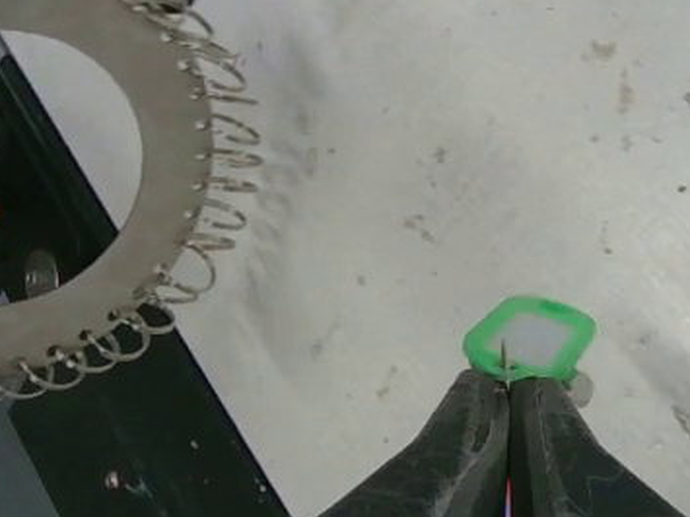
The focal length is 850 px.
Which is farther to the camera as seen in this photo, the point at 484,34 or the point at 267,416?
the point at 267,416

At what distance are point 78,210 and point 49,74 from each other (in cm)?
7.6

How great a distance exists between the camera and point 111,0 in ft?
0.876

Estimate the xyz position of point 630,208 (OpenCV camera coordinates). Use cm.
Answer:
(8.4, -1.5, 24.0)

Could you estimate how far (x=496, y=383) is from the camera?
138 mm

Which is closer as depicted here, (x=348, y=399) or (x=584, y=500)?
(x=584, y=500)

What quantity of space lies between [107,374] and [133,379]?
2.0 cm

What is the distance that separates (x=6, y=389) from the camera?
0.300 metres

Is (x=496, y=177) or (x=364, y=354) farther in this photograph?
(x=364, y=354)

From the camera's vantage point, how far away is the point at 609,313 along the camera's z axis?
0.244 metres

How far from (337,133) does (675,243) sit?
0.142 meters

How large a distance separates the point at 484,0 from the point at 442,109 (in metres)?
0.039

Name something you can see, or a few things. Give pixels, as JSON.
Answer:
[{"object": "keyring", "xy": [170, 152]}]

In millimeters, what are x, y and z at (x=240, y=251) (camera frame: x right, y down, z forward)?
(-41, -3, 364)

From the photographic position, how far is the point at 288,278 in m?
0.344

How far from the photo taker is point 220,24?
37.3cm

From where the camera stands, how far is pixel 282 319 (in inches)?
13.65

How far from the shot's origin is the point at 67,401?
0.452m
